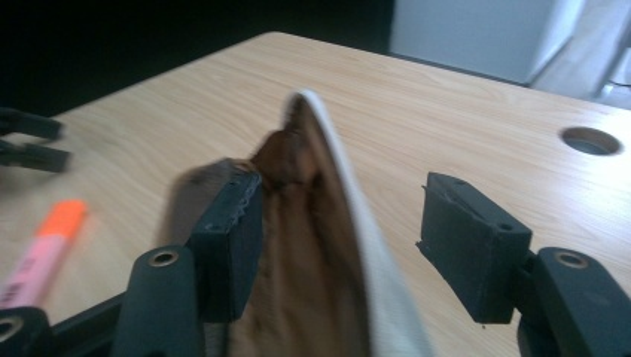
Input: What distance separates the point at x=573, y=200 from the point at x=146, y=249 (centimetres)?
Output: 34.4
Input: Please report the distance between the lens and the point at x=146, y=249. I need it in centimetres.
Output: 25.5
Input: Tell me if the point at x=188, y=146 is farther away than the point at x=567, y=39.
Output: No
